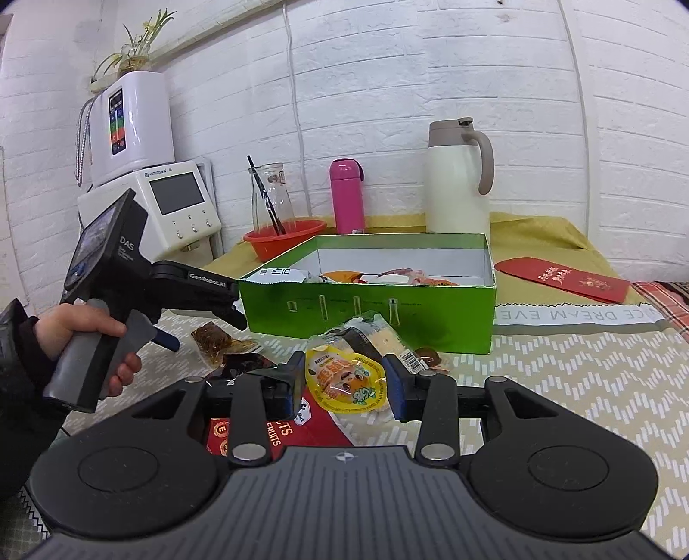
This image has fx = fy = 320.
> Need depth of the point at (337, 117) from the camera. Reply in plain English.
Around 68.4cm.
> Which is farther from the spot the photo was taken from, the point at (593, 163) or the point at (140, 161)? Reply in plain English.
The point at (140, 161) sits farther back.
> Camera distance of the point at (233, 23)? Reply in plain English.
The point at (233, 23) sits about 64.7cm away.
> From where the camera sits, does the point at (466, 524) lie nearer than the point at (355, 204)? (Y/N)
Y.
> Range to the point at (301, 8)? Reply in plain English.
59.3cm from the camera.
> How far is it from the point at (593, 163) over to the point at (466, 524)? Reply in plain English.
77.3cm
